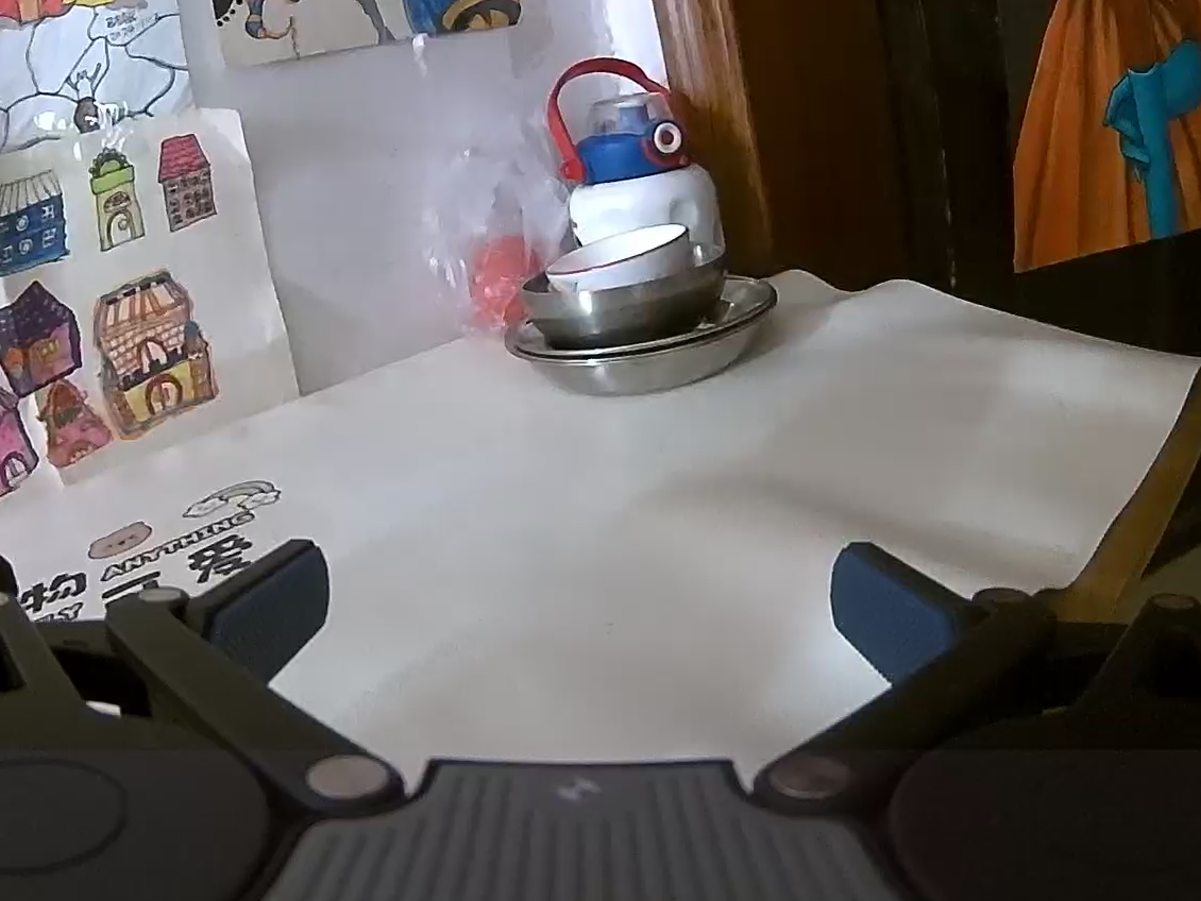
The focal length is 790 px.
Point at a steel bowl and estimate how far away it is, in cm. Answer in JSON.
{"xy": [621, 317], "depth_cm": 43.1}
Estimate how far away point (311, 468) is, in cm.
42.3
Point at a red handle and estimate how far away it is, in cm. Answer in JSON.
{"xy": [632, 72], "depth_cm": 60.3}
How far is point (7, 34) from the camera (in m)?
0.389
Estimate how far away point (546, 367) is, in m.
0.451
